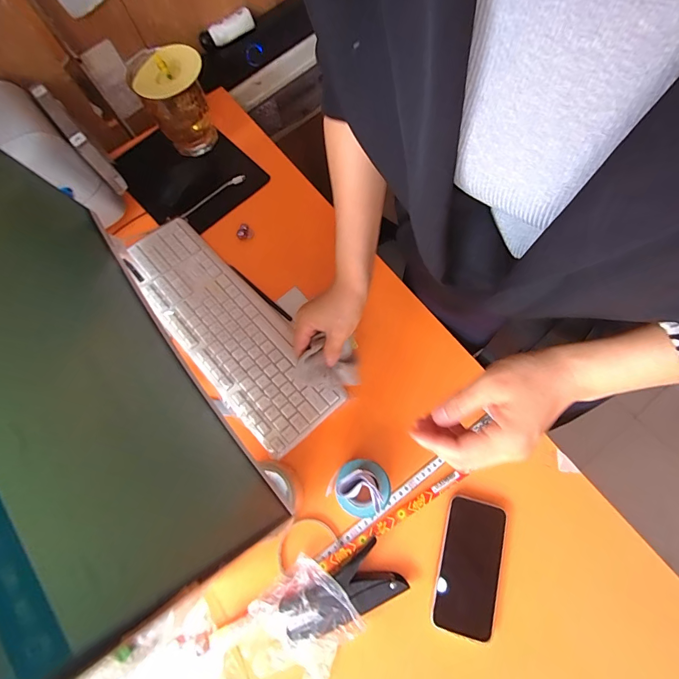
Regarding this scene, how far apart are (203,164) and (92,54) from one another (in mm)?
254

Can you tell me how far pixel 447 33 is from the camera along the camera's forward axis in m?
0.184

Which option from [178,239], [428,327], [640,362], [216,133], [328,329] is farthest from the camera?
[216,133]

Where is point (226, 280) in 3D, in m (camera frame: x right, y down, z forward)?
(-0.182, -0.095, 0.588)

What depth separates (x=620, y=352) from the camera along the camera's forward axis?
267 mm

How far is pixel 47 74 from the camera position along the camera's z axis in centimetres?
60.4

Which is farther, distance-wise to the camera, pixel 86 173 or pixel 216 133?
pixel 216 133

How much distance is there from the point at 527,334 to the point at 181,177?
24.91 inches

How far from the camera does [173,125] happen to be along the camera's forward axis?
0.679 metres

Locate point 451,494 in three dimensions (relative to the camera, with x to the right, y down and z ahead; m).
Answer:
(0.148, 0.204, 0.478)

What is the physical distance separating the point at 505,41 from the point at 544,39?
1.9 centimetres

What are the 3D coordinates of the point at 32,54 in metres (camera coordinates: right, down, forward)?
(-0.494, -0.459, 0.586)

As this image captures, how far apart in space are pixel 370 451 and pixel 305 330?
19.7 cm

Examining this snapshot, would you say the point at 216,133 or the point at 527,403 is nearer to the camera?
the point at 527,403

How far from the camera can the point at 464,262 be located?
32.5 cm

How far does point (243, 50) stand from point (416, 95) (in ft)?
2.416

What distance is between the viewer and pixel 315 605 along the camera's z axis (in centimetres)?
42.9

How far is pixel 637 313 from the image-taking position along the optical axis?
22.8 centimetres

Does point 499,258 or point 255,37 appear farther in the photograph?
point 255,37

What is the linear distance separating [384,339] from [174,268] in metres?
0.362

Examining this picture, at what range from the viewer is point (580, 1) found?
156mm

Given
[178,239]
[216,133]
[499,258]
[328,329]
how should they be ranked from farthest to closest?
[216,133]
[178,239]
[328,329]
[499,258]

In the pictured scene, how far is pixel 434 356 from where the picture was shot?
0.530m
